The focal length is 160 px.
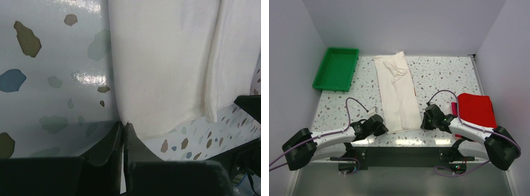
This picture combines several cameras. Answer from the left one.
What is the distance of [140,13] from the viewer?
0.122 meters

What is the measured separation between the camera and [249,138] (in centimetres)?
37.4

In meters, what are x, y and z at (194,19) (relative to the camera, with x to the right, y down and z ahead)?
(0.061, -0.075, 0.153)

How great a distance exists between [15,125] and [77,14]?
84mm

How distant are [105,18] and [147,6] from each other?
36mm

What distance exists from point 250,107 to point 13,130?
0.954ft

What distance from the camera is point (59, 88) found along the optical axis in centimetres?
11.3

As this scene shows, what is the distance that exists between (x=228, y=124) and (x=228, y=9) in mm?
193

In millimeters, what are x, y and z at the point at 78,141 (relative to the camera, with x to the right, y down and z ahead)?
(-44, 37, 135)

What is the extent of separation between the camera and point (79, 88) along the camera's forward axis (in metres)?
0.120

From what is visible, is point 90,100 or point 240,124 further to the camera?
point 240,124

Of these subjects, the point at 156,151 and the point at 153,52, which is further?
the point at 156,151

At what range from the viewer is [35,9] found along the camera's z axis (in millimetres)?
92

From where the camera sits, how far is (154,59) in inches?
5.68

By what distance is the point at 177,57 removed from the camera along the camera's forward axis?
6.23 inches

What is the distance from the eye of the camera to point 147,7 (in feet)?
0.406

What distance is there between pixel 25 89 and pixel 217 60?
0.653 feet

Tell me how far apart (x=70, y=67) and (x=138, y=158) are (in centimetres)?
7.7

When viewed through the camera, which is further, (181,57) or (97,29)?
(181,57)

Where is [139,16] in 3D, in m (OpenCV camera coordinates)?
(0.007, -0.062, 0.123)

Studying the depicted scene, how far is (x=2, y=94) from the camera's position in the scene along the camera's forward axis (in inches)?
3.81

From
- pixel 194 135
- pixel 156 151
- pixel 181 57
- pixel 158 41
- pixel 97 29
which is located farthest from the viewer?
pixel 194 135

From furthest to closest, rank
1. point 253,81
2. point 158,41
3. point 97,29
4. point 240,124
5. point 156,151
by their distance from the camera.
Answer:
point 240,124 → point 253,81 → point 156,151 → point 158,41 → point 97,29
